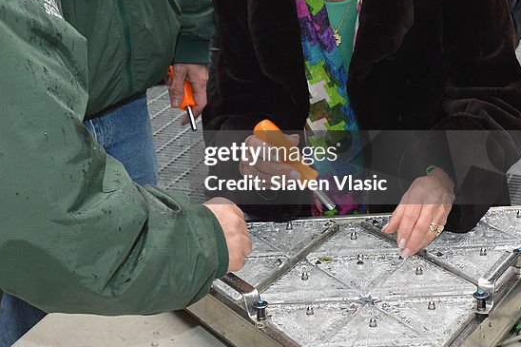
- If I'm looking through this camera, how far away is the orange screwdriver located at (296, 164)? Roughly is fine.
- 212 cm
